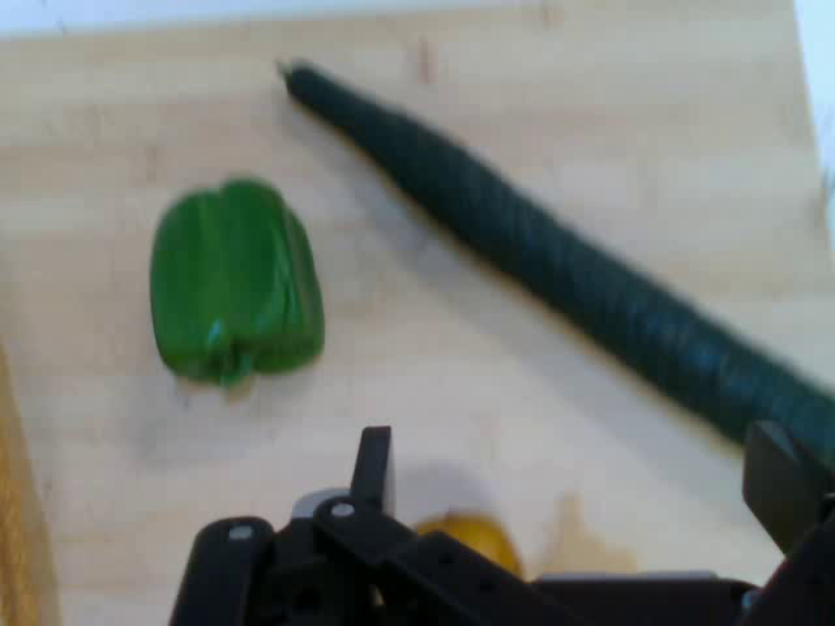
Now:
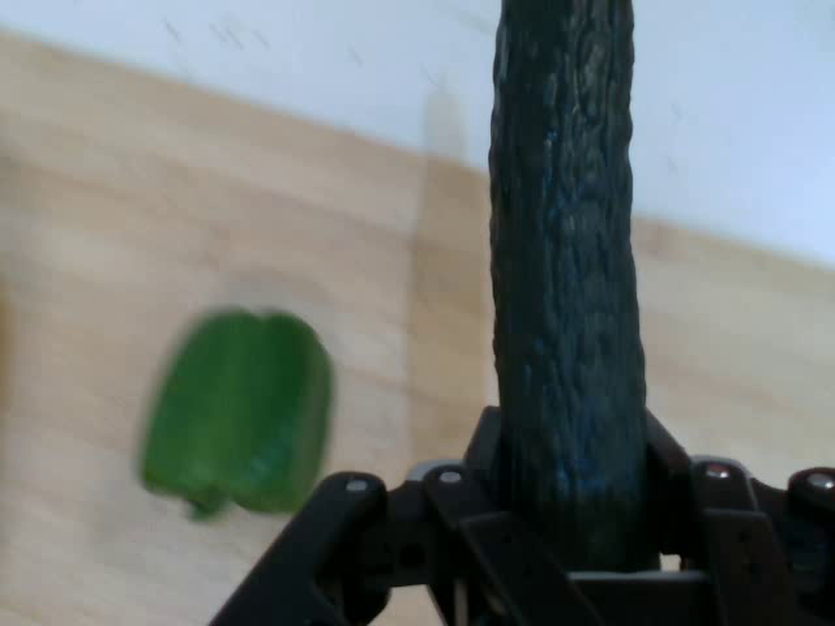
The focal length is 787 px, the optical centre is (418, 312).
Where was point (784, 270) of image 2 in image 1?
[664, 18]
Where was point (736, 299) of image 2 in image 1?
[632, 56]
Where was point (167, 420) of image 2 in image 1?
[169, 297]
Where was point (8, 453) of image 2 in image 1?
[27, 406]
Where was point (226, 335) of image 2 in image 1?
[194, 210]
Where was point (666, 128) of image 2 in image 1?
out of view
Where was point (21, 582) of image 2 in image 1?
[82, 510]
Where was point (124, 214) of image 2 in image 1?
[55, 165]
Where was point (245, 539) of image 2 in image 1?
[276, 402]
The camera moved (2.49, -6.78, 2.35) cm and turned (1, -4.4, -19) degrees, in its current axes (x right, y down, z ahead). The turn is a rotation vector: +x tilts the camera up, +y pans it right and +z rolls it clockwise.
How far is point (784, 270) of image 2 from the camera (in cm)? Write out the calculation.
Same point in image 1: (664, 18)
Lens distortion: small
Without the rotation = (664, 18) rotated by (-1, 4.4, 19) degrees = (813, 133)
Parallax in y = 133 − 270 = -137 px
Pixels from centre = 133 − 312 = -179 px
Depth = (focal length × move down − pixels from centre × move ahead) ÷ parallax = (787 × (-6.78) − (-179) × 2.35) ÷ (-137) = (-5335.86 − (-420.65)) ÷ (-137) = -4915.21 ÷ (-137) = 35.9 cm
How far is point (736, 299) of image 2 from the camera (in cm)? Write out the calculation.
Same point in image 1: (632, 56)
Lens distortion: small
Without the rotation = (632, 56) rotated by (-1, 4.4, 19) degrees = (768, 159)
Parallax in y = 159 − 299 = -140 px
Pixels from centre = 159 − 312 = -153 px
Depth = (focal length × move down − pixels from centre × move ahead) ÷ parallax = (787 × (-6.78) − (-153) × 2.35) ÷ (-140) = (-5335.86 − (-359.55)) ÷ (-140) = -4976.31 ÷ (-140) = 35.5 cm
